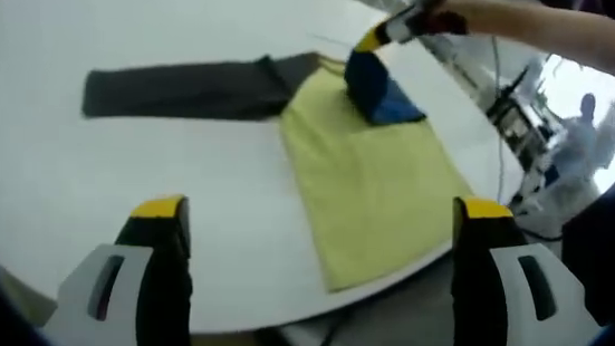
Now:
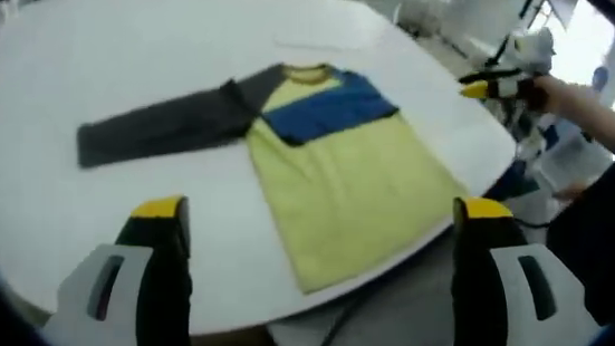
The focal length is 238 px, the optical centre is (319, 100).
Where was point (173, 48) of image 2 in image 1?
[205, 17]
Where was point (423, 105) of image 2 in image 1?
[445, 118]
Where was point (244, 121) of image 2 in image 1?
[280, 98]
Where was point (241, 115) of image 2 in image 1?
[276, 92]
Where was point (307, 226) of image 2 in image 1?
[338, 218]
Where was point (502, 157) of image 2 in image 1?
[512, 181]
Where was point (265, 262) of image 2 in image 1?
[289, 255]
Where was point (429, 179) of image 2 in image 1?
[451, 188]
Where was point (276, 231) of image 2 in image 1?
[304, 220]
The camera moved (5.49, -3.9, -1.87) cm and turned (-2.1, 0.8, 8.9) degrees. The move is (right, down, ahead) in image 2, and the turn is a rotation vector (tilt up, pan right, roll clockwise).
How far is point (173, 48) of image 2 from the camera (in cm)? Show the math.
Same point in image 1: (205, 17)
Lens distortion: too large to triangulate
Depth by eye: about 47.5 cm
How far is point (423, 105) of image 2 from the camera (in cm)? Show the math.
Same point in image 1: (445, 118)
Lens distortion: too large to triangulate
Depth by eye: about 61.8 cm
